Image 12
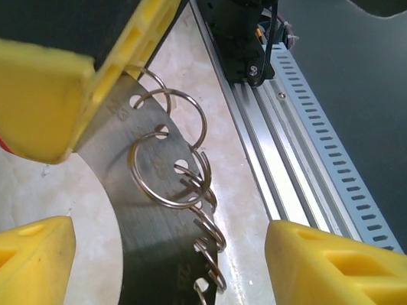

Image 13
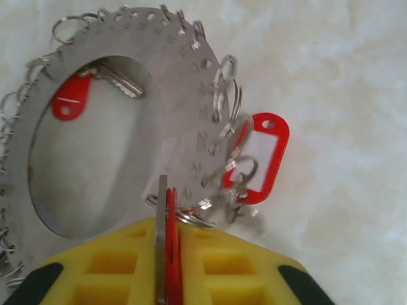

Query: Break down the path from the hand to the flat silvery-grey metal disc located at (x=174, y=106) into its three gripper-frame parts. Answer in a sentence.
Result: You'd move 0.0 inches right, 1.0 inches up and 1.7 inches forward.
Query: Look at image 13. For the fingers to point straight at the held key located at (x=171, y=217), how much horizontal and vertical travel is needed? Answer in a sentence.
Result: Correction is 0.0 inches right and 0.8 inches up.
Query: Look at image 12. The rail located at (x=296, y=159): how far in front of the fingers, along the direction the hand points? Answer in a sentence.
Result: It's 9.0 inches.
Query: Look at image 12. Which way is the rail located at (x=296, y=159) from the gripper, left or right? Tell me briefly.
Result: Confirmed: right.
